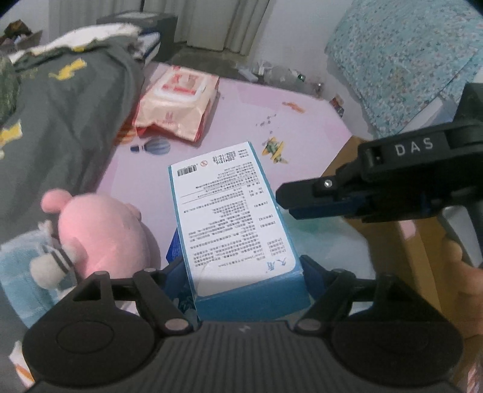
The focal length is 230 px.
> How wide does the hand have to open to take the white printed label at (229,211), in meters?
About 0.062 meters.
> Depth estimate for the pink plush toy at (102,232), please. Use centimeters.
About 15.2 centimeters.
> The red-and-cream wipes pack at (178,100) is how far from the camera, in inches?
About 12.0 inches.
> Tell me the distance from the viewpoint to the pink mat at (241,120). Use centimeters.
About 40.8 centimeters.
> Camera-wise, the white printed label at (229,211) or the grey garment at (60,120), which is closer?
The white printed label.
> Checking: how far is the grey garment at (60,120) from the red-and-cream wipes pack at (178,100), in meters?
About 0.178 meters.
